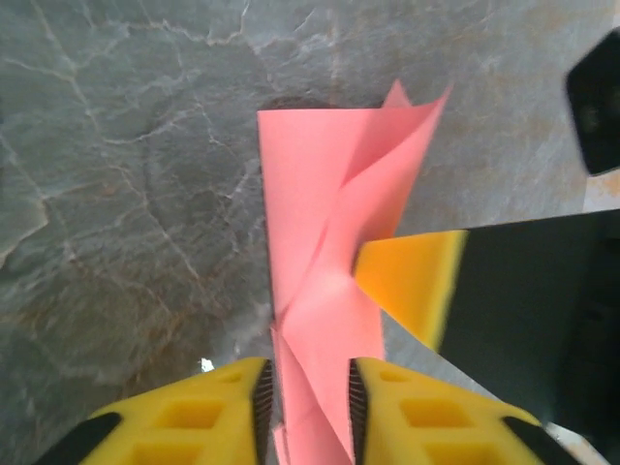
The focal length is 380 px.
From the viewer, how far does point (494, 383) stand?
101 millimetres

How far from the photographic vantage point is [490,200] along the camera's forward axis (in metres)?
0.228

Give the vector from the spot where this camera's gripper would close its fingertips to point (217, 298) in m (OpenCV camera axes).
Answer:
(-0.023, -0.018, 0.003)

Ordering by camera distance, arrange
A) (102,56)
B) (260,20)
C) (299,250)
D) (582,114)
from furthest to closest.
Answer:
1. (582,114)
2. (299,250)
3. (260,20)
4. (102,56)

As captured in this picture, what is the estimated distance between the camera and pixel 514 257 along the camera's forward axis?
3.96 inches

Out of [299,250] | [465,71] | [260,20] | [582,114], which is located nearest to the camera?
[260,20]

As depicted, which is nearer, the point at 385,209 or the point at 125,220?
the point at 125,220

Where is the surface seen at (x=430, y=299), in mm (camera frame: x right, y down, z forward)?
(36, 19, 108)

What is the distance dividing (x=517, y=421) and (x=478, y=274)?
4.8 cm

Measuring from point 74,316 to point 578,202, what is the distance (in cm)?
51.8

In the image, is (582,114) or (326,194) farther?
(582,114)

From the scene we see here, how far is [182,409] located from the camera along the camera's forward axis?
0.071m

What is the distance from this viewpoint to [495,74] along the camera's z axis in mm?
205

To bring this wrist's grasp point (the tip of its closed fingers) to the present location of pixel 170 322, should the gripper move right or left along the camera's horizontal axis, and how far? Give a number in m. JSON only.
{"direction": "left", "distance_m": 0.033}

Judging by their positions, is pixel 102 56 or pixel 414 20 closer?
pixel 102 56

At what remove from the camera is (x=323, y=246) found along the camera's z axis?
120mm

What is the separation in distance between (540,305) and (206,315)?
0.281 feet

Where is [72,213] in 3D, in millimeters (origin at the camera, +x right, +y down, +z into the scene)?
(-43, -4, 70)

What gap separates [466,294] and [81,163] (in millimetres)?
97

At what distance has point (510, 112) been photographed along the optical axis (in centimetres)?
23.0

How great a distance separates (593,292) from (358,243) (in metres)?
0.067

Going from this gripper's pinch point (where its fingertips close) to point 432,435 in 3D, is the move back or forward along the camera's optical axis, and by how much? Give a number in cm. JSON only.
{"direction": "back", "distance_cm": 3.6}

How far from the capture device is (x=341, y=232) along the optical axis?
12.6 cm

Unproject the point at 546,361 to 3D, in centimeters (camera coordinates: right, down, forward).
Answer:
(6.3, 3.3, 9.8)

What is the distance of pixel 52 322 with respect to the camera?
0.232 feet

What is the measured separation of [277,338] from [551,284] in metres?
0.076

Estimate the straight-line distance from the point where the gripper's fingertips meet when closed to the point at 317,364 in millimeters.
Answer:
35
